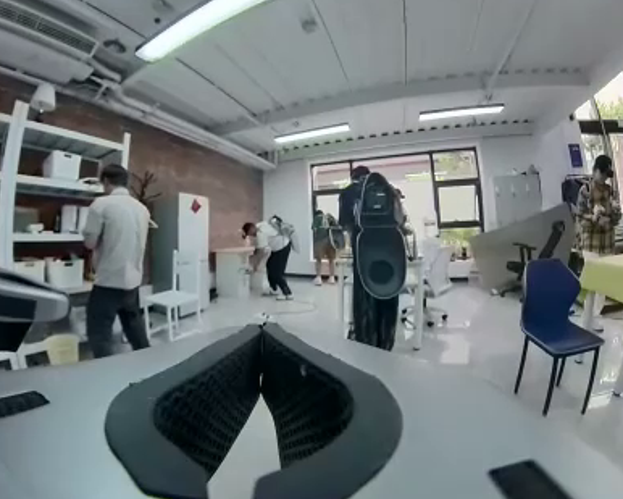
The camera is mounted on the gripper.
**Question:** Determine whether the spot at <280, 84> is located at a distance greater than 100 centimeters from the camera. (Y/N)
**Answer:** Y

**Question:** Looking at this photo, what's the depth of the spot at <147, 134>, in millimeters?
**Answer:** The spot at <147, 134> sits about 2510 millimeters away.

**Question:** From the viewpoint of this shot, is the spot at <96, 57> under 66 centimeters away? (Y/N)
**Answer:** N

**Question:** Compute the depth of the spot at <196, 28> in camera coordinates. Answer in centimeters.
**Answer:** Roughly 113.0 centimeters.

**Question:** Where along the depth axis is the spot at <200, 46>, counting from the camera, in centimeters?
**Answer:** 169.9 centimeters or so.

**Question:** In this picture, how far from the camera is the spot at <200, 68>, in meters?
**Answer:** Its depth is about 2.049 meters.

